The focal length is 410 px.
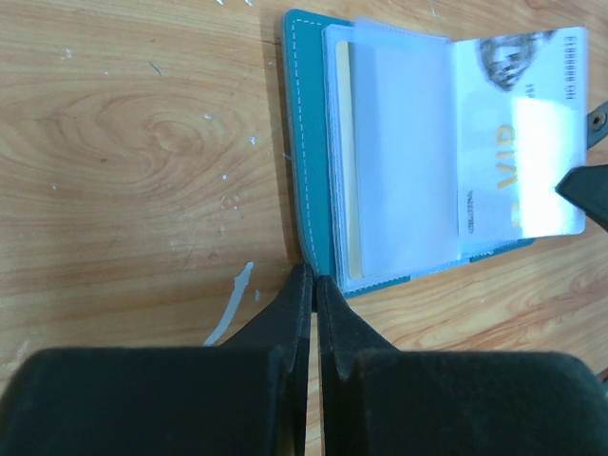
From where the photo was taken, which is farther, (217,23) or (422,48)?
(422,48)

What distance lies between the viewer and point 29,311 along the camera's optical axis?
0.109 meters

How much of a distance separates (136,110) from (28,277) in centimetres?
5.4

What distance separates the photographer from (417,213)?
0.164 m

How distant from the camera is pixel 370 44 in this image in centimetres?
14.8

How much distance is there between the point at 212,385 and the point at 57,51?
112 mm

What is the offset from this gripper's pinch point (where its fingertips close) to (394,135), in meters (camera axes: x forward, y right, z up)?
(0.007, 0.030, 0.055)

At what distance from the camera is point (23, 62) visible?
0.346 feet

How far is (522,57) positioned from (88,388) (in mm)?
184

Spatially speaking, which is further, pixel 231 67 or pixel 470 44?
pixel 470 44

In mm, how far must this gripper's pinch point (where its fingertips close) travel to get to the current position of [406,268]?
40

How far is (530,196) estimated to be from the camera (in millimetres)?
169

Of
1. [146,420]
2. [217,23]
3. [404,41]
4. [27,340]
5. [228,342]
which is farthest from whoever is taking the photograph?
[404,41]

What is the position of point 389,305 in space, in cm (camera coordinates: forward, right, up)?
(17.8, 3.8, -3.4)

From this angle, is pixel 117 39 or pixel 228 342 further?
pixel 117 39

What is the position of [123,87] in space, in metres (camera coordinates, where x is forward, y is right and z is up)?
(0.118, -0.051, 0.040)

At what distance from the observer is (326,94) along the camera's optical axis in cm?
14.4

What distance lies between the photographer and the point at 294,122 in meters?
0.141

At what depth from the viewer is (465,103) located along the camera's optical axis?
6.58 inches

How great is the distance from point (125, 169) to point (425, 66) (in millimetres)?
116

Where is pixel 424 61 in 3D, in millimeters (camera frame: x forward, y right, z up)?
(159, 47, 65)

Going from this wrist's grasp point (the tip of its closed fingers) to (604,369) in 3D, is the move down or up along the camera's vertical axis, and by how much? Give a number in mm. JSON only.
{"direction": "down", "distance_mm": 91}

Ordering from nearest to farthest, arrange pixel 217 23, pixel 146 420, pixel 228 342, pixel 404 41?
pixel 146 420 < pixel 228 342 < pixel 217 23 < pixel 404 41

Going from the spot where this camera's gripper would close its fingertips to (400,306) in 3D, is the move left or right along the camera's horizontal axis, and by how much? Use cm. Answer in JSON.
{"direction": "right", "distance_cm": 3.8}

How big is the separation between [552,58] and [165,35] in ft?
0.476

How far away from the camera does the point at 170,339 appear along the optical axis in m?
0.128

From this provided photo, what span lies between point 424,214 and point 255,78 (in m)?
0.084
